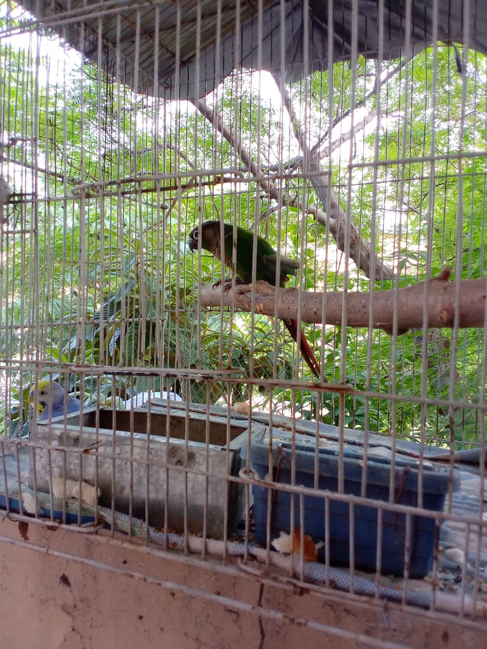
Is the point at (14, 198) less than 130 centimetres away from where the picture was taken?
Yep.
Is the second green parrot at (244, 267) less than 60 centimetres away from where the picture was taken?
Nope.
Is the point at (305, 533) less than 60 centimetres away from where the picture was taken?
Yep.
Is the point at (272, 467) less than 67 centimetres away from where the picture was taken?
Yep.
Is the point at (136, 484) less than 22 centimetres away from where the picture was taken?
Nope.
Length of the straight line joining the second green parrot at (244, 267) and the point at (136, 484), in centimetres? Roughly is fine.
33 centimetres.
